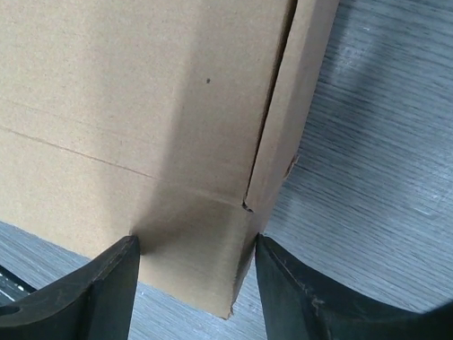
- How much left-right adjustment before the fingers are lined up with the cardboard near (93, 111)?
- 3.6 cm to the left
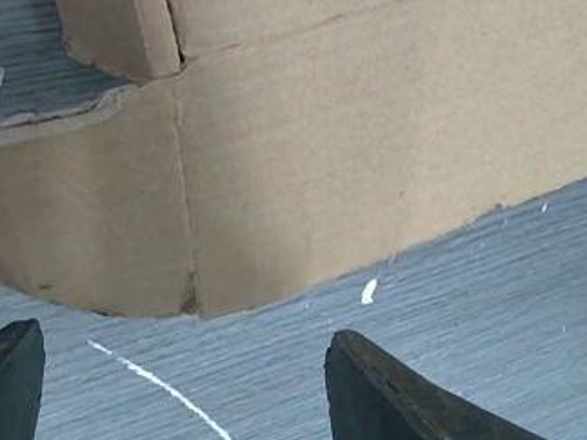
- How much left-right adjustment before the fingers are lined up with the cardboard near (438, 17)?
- 5.0 cm to the right
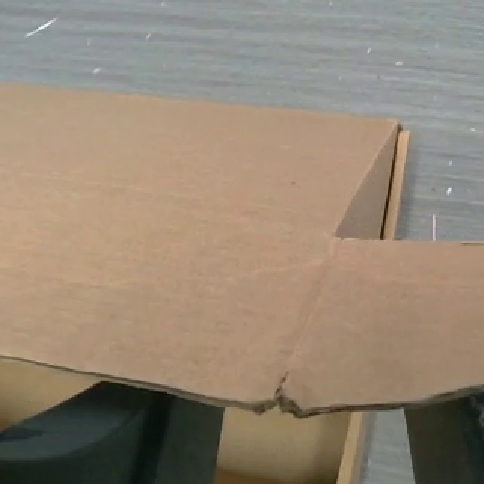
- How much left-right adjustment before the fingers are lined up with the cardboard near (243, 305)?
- 1.2 cm to the left
